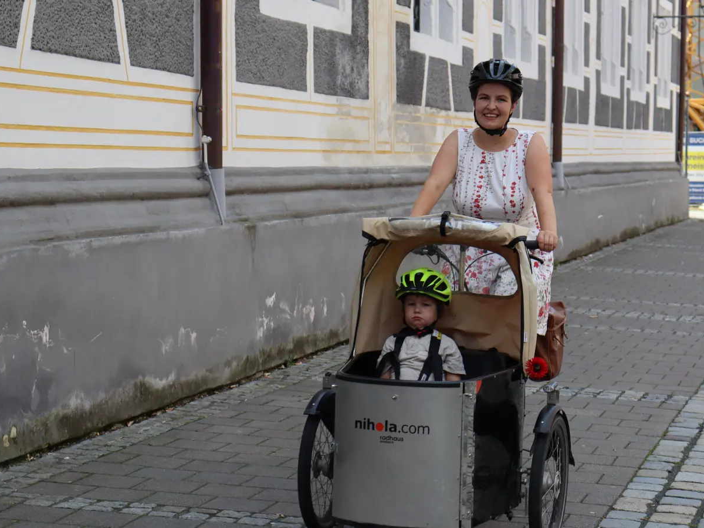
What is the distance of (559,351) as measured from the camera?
505 cm

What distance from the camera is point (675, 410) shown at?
24.0ft

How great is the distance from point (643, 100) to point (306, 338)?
50.7 ft

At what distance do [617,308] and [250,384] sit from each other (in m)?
5.01

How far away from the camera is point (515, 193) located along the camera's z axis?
5358 mm

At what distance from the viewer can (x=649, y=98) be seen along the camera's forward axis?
23.4 meters

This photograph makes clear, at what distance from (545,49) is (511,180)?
11613mm

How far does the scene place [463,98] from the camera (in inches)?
511

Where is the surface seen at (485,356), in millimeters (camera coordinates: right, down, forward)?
(524, 365, 4956)

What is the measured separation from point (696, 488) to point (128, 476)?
2560mm

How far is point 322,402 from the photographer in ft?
15.4

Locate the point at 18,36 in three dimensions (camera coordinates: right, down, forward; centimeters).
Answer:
(-165, -112, 630)

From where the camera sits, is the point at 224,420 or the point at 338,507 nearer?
the point at 338,507

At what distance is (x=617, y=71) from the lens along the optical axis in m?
20.7

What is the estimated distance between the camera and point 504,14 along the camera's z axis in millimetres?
14644

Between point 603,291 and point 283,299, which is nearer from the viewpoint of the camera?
point 283,299

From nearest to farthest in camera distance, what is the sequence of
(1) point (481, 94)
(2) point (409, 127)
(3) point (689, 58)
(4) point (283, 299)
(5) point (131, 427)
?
1. (1) point (481, 94)
2. (5) point (131, 427)
3. (4) point (283, 299)
4. (2) point (409, 127)
5. (3) point (689, 58)

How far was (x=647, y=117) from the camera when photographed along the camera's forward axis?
23.2m

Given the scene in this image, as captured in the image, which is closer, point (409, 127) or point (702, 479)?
point (702, 479)

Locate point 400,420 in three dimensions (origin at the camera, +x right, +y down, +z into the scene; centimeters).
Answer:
(17, 54, 436)

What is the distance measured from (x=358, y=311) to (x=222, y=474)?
4.41 ft

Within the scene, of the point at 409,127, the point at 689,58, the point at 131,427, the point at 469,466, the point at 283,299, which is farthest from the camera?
the point at 689,58

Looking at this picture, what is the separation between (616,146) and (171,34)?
45.5 feet
